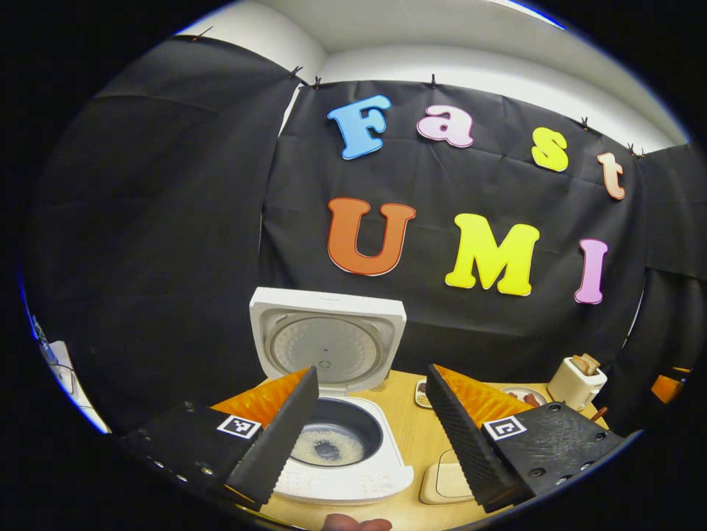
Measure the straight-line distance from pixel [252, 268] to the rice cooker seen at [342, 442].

Around 73.6 cm

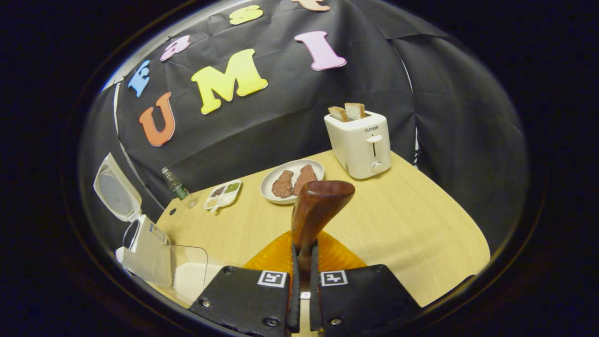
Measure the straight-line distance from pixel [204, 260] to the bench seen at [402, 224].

Around 46.8 cm

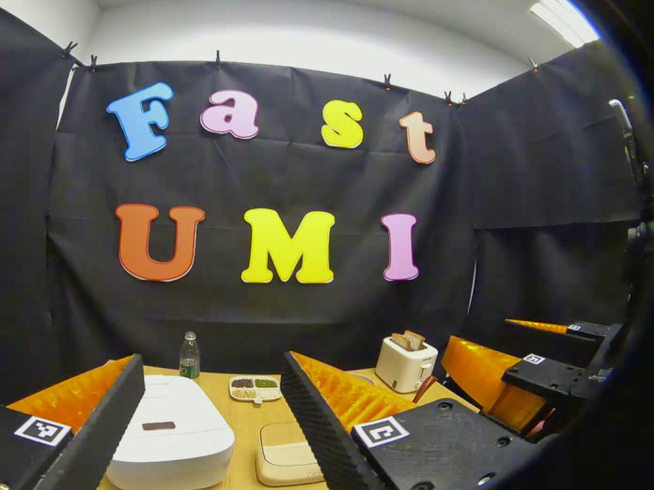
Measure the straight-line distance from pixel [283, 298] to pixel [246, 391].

Around 40.1 cm

